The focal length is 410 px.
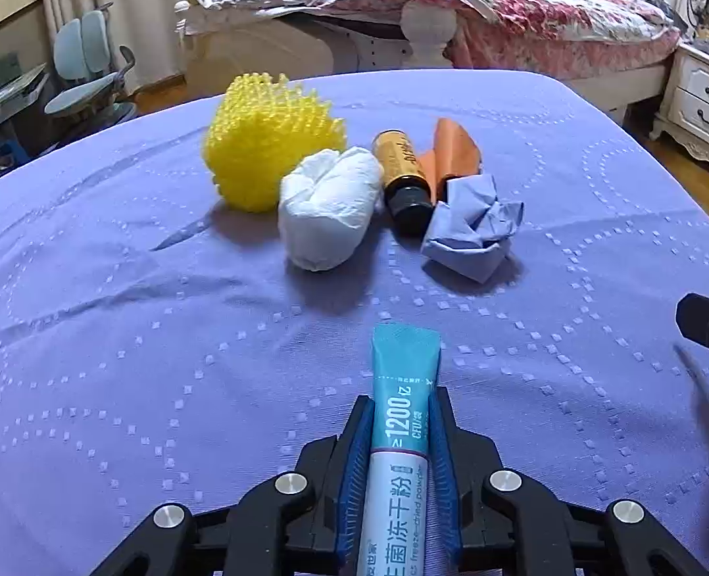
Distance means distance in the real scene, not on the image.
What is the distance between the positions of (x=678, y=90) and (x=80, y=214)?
2128 millimetres

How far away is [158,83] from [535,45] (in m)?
2.50

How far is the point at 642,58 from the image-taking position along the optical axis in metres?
1.03

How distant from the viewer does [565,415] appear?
4.58 inches

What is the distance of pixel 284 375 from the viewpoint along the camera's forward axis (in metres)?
0.14

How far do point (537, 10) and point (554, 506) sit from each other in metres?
0.93

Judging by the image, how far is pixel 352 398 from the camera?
0.13 m

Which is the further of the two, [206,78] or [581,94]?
[206,78]

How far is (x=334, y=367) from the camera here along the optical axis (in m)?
0.14

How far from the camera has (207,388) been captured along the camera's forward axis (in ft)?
0.45

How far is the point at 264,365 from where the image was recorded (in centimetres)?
14.2

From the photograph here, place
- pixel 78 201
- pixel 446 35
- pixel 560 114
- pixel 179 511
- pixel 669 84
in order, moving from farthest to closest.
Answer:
pixel 669 84
pixel 446 35
pixel 560 114
pixel 78 201
pixel 179 511

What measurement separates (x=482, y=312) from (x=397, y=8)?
613 mm

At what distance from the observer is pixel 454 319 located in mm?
148

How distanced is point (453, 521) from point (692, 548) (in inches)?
3.78

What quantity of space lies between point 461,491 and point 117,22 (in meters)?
2.88

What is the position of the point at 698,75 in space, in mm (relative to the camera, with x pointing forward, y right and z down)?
(1111, 1490, -996)

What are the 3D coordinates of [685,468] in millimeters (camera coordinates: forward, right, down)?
(93, 112, 62)

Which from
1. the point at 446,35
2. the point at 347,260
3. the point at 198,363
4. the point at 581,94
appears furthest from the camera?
the point at 581,94

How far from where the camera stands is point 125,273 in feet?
0.61

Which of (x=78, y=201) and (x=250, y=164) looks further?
(x=78, y=201)

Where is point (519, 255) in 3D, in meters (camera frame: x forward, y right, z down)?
(0.169, 0.073, -0.015)

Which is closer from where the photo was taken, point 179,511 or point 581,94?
point 179,511
